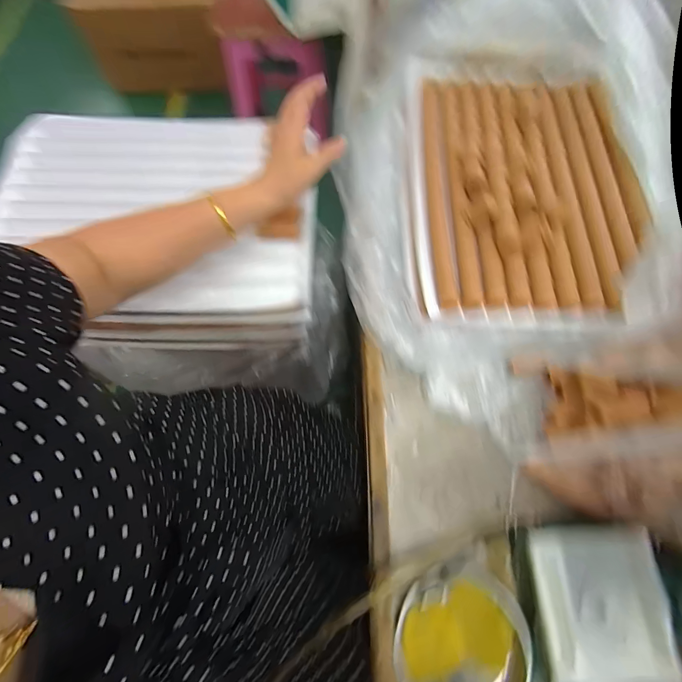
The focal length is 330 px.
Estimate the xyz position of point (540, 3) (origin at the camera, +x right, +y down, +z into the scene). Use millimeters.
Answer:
(278, -471, 455)

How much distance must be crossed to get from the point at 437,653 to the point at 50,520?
36.9 centimetres

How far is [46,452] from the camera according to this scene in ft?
0.572

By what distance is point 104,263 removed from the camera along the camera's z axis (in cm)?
35.1

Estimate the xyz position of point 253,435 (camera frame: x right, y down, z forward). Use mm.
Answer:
(-117, 126, 435)

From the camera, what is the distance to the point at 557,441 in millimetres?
384

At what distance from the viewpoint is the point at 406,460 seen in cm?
39.8

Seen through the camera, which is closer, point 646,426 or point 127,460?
point 127,460

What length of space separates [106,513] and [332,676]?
0.400 m

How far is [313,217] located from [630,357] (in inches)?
19.16

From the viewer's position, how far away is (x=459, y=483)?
38.2 centimetres

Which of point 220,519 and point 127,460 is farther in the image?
point 220,519

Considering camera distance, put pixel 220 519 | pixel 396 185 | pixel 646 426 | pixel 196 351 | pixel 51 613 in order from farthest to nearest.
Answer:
pixel 196 351 → pixel 396 185 → pixel 646 426 → pixel 220 519 → pixel 51 613

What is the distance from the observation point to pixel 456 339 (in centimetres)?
39.8

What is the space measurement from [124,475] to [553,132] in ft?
2.070

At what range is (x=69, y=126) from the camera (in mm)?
517

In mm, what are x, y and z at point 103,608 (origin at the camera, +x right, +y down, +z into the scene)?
(-119, 134, 163)

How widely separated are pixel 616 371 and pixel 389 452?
0.276 m

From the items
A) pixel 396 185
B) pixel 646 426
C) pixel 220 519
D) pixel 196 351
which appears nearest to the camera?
pixel 220 519

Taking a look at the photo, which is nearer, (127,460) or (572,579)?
(127,460)

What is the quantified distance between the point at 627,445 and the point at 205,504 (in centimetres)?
43.7

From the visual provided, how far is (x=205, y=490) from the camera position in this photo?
0.305 meters

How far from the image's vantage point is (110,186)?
0.483 m
